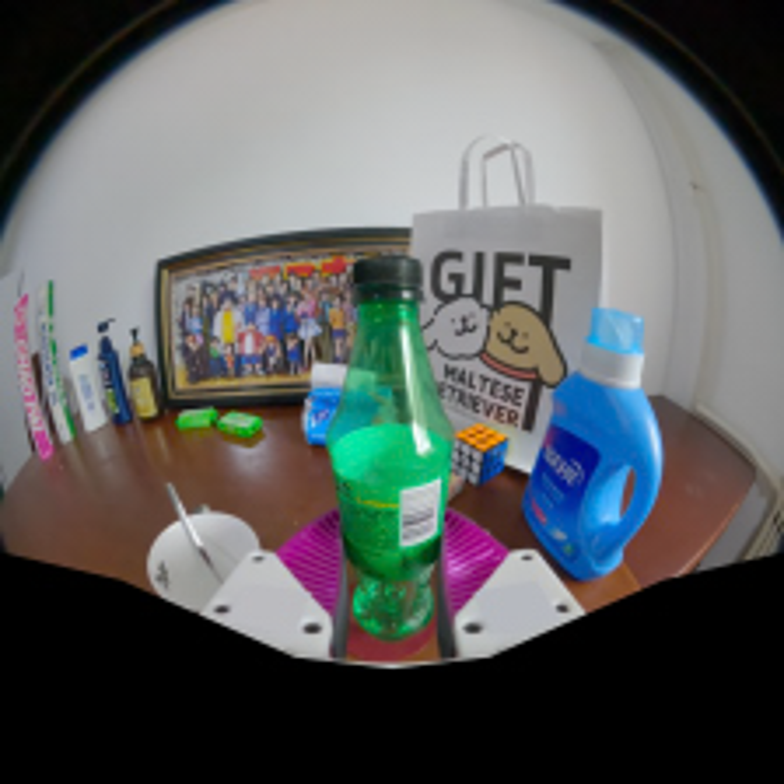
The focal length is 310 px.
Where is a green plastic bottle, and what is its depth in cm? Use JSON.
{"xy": [390, 435], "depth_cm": 9.9}
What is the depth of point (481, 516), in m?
0.321
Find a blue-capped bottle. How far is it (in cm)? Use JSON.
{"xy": [603, 428], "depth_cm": 19.8}
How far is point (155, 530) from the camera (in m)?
0.257
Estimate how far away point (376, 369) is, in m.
0.102
